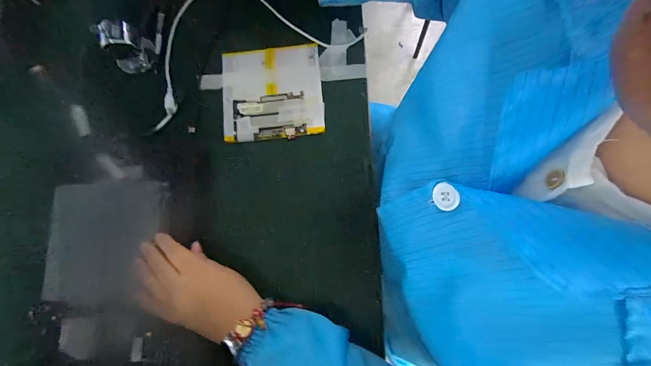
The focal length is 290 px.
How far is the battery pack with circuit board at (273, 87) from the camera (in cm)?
37.3
